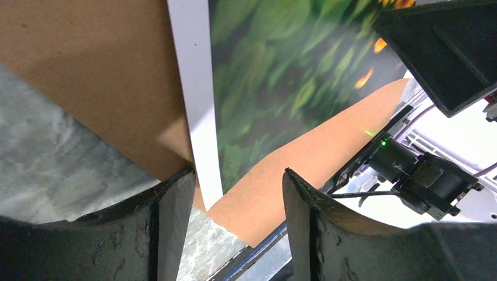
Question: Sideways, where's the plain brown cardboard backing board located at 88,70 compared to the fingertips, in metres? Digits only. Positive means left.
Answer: 0.045

